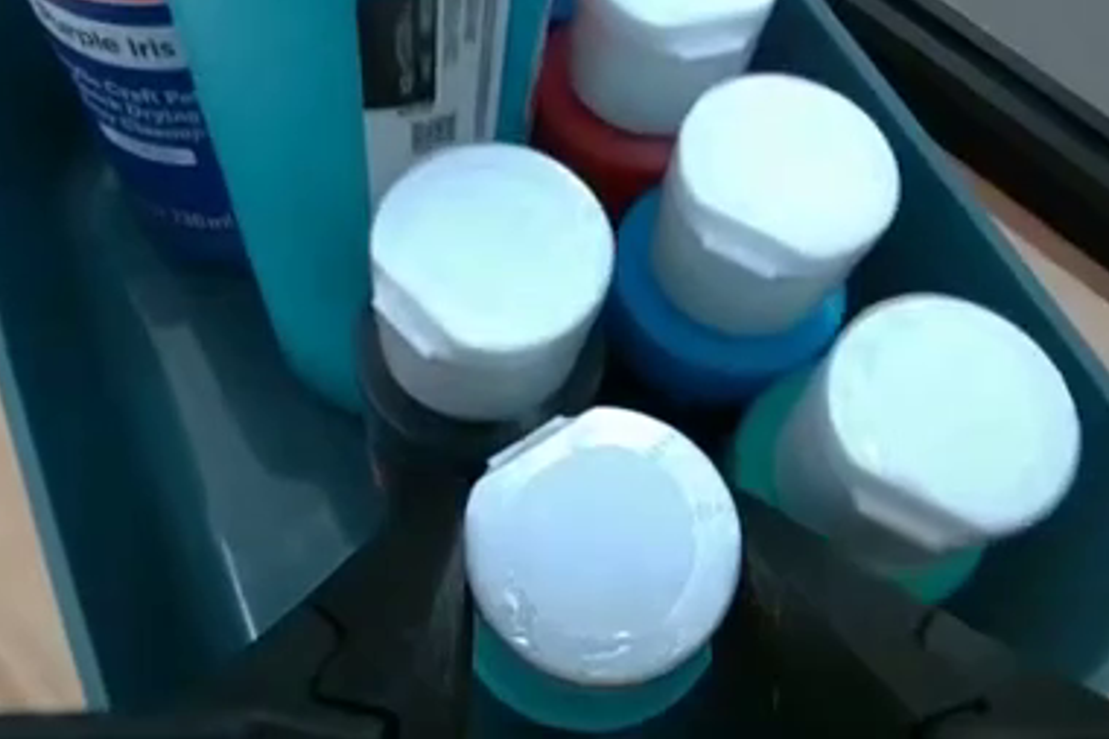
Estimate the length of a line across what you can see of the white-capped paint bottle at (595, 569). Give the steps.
Real size ≈ 2.4 cm
Opposite edges: (468, 569), (736, 569)
Size in the image = 736 − 468 = 268 px
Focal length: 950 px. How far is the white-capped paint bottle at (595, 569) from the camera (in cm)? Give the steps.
Distance = focal length × real size / size in the image = 950 × 2.4 / 268 = 8.5 cm
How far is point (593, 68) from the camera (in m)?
0.131
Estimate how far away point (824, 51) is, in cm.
15.3
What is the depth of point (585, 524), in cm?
8.5
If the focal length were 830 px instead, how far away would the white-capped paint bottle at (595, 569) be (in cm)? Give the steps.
Distance = focal length × real size / size in the image = 830 × 2.4 / 268 = 7.4 cm
